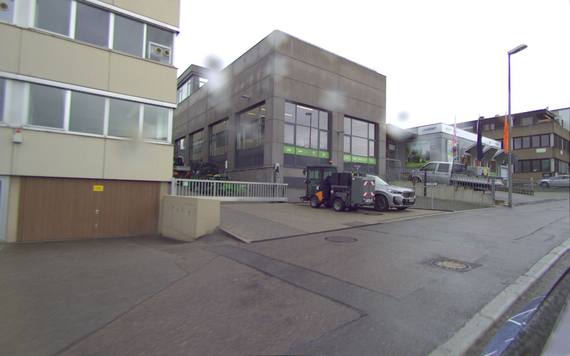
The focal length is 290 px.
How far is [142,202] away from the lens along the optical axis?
11.9 metres

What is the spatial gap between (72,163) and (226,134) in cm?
1121

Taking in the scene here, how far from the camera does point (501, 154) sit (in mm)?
35909

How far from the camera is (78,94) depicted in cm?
1264

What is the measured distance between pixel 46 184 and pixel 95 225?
6.74ft

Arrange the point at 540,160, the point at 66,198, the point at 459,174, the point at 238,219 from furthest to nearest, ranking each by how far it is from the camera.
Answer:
the point at 540,160, the point at 459,174, the point at 66,198, the point at 238,219

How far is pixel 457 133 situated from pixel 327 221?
23.1m

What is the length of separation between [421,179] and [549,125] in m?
33.7

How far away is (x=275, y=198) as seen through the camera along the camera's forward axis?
15.2 metres

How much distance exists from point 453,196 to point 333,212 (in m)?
10.0

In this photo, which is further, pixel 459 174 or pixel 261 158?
pixel 459 174

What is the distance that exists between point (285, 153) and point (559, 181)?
115 feet

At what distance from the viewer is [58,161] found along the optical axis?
33.8 ft

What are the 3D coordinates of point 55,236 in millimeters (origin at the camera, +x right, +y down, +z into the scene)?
(-7864, 2088, 10255)

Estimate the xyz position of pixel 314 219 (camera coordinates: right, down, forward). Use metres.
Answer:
(1.14, 1.46, 10.07)

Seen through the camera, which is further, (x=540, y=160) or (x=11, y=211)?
(x=540, y=160)

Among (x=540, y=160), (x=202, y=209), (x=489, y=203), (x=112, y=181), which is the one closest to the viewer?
(x=202, y=209)

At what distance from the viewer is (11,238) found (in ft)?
31.5

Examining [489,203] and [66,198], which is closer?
[66,198]

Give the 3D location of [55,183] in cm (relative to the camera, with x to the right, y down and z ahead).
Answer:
(-788, 31, 1031)

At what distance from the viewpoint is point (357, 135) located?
1973cm

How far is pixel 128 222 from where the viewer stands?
38.1 ft

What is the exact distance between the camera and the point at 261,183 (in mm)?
14768
